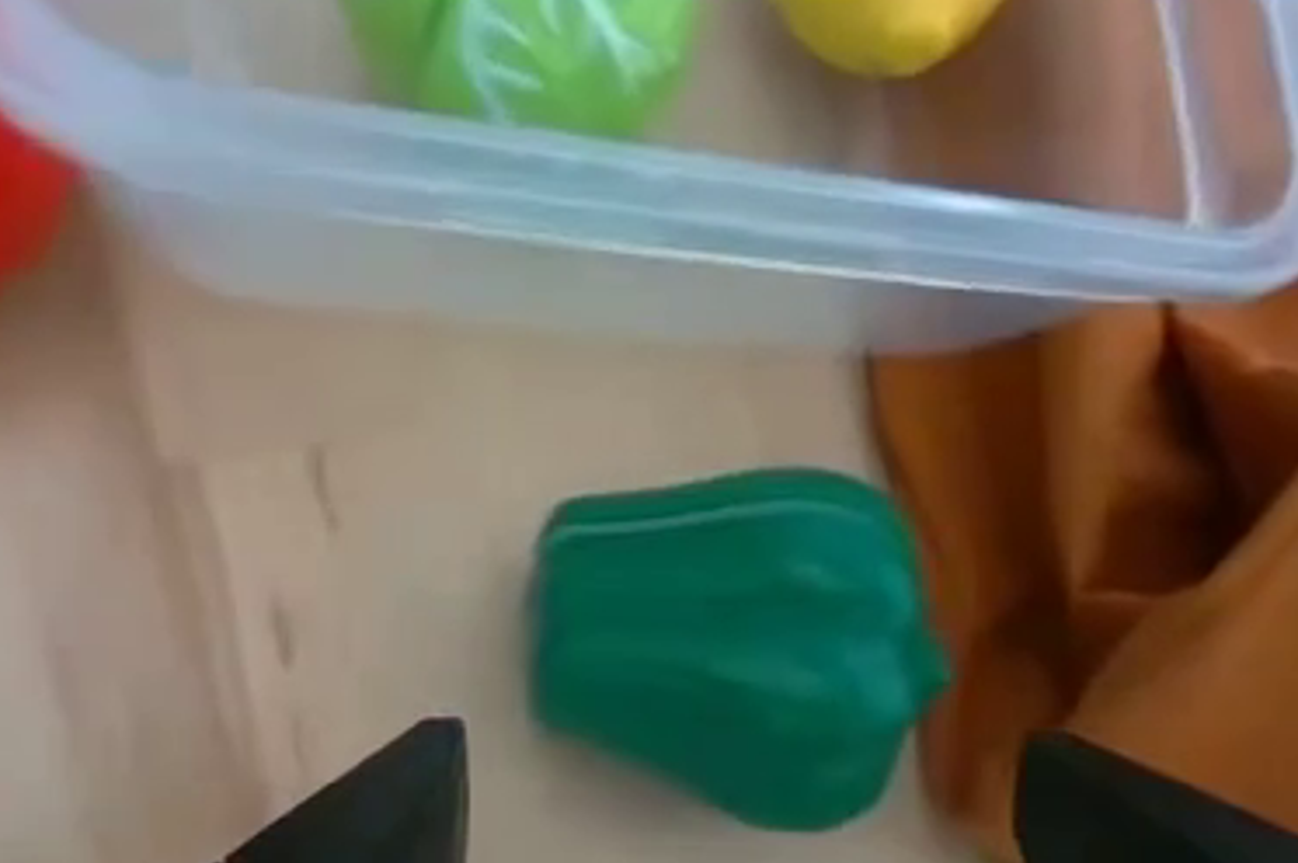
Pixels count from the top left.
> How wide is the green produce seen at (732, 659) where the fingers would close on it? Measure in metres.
0.053 m.
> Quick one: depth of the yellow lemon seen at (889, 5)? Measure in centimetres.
17.8 cm.
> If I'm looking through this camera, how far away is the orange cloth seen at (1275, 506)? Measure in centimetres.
14.6 cm.
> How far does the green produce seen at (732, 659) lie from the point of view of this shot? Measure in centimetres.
14.0 cm.
